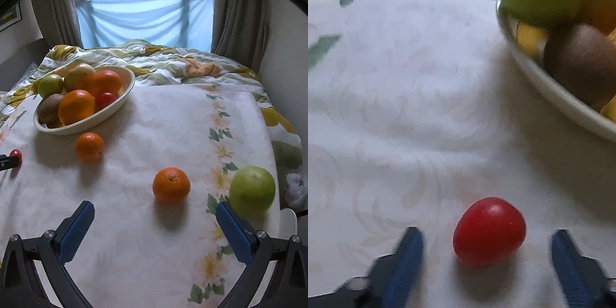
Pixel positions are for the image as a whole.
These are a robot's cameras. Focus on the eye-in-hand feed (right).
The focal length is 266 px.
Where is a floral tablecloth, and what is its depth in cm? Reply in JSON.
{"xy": [387, 109], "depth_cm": 15.5}
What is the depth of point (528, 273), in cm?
12.9
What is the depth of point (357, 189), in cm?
13.3
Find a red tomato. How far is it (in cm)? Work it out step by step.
Location: (489, 232)
Edge pixels: (460, 262), (515, 207)
Apparent size = sqrt((515 - 460)^2 + (262 - 207)^2) = 78 px
Real size: about 3.6 cm
Distance from the camera = focal length * real size / apparent size = 266 * 3.6 / 78 = 12.3 cm
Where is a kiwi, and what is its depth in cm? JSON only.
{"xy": [582, 66], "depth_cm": 13.5}
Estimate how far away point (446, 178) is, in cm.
14.3
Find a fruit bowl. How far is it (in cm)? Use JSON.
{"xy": [615, 126], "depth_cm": 12.8}
